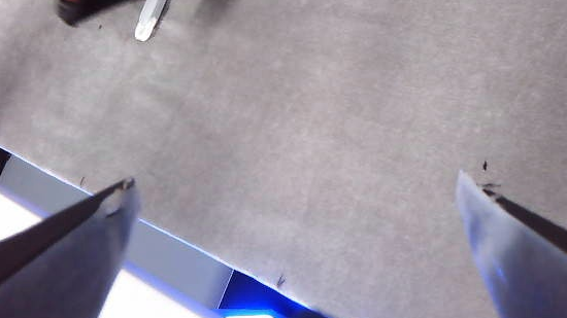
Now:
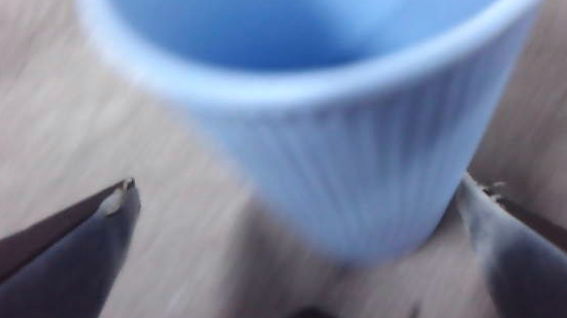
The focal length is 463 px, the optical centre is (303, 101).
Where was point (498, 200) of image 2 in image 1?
on the gripper
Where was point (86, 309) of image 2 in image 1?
on the gripper
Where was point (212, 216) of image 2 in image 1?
out of view
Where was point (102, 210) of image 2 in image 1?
on the gripper
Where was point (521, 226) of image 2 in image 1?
on the gripper
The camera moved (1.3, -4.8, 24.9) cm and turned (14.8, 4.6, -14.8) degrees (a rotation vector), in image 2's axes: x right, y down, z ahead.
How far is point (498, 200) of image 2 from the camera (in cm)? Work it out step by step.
In image 1: it moves with the camera, so can't triangulate
Depth ≈ 11.7 cm
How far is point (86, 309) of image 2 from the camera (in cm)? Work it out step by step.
In image 1: it moves with the camera, so can't triangulate
Depth ≈ 10.4 cm
